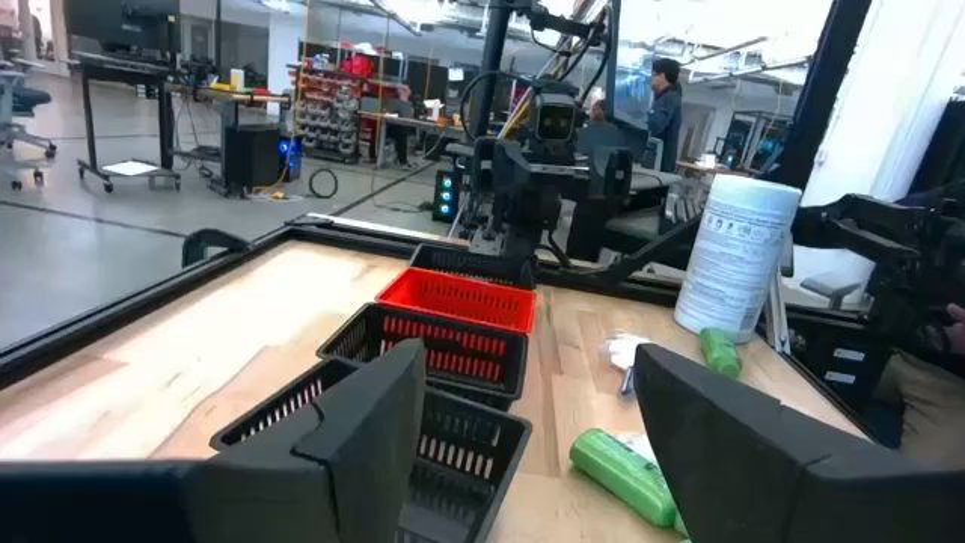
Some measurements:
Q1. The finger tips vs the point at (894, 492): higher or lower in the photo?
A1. Higher.

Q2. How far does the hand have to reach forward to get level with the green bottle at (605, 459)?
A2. Roughly 17.0 centimetres.

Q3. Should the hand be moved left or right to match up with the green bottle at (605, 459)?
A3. Right.

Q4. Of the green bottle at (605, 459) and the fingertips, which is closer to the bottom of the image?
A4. The green bottle at (605, 459).

